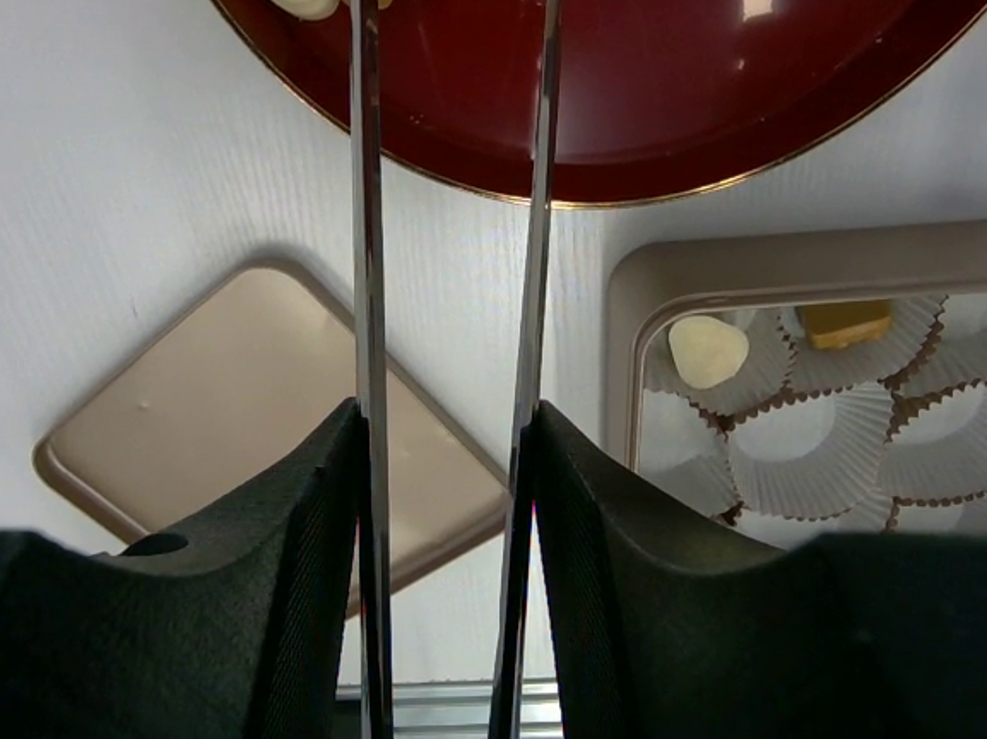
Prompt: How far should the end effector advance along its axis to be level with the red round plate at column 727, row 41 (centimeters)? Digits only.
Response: 15.3

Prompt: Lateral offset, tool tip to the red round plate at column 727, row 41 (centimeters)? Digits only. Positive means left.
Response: -10.1

